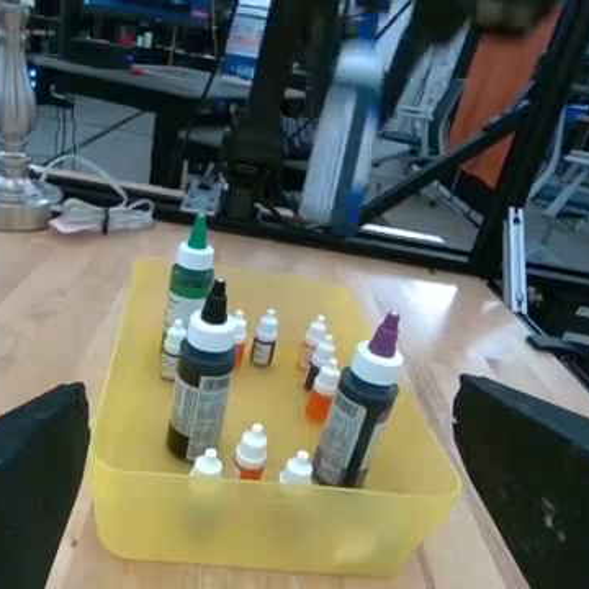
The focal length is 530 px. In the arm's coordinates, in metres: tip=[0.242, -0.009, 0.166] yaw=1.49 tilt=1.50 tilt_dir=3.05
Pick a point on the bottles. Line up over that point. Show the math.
Bottles: pixel (213, 368)
Where the gripper would land: below the image
Gap right in the image ≈ 0.003 m
Gap up in the image ≈ 0.166 m
Image right, in the arm's axes = (cos(yaw), sin(yaw)) = (cos(1.49), sin(1.49)) = (0.081, 0.997)
Image up, in the arm's axes = (-sin(yaw), cos(yaw)) = (-0.997, 0.081)
Move = gap right · image right + gap up · image up = 0.003 · (0.081, 0.997) + 0.166 · (-0.997, 0.081) = (-0.165, 0.016) m
New position = tip + move = (0.242, -0.009) + (-0.165, 0.016) = (0.077, 0.007) m
Length of the move = √((-0.165)² + 0.016²) = 0.166 m
Already lined up (within 0.02 m)? 0.166 ≥ 0.02, so no
